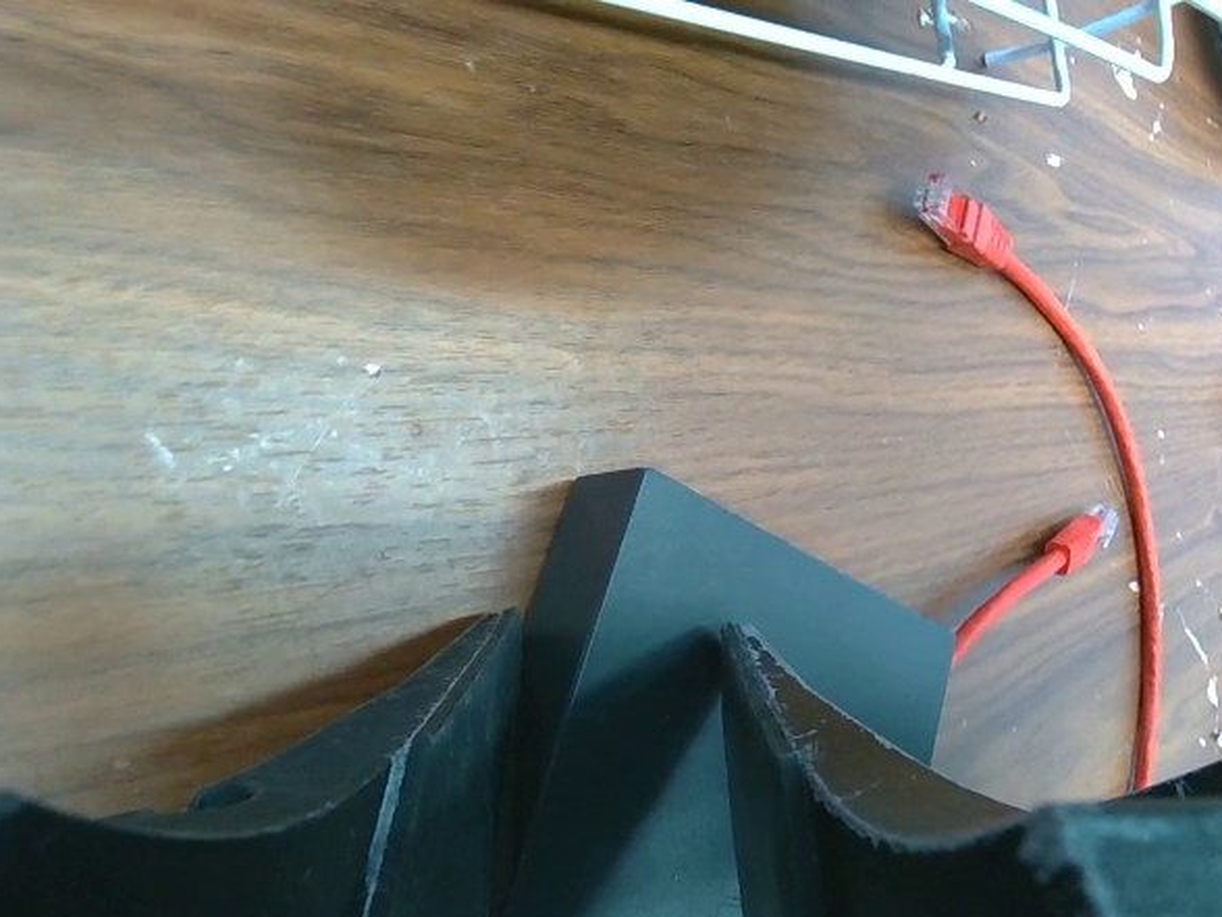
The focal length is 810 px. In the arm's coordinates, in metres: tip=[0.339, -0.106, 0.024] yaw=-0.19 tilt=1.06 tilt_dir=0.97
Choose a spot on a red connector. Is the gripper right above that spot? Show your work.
Red connector: at (954, 217)
Going straight down, the gripper lands at: (621, 639)
Offset right in the picture: about 0.118 m
Offset up in the picture: about 0.114 m
Picture right, in the arm's axes = (cos(yaw), sin(yaw)) = (cos(-0.19), sin(-0.19)) = (0.982, -0.189)
Picture up, in the arm's axes = (-sin(yaw), cos(yaw)) = (0.189, 0.982)
Move = offset right * picture right + offset up * picture up = 0.118 * (0.982, -0.189) + 0.114 * (0.189, 0.982) = (0.137, 0.090) m
Goal = tip + move = (0.339, -0.106) + (0.137, 0.090) = (0.476, -0.016) m
Distance to move = sqrt(0.137^2 + 0.090^2) = 0.164 m
Lined up (within 0.02 m)? 0.164 >= 0.02, so no
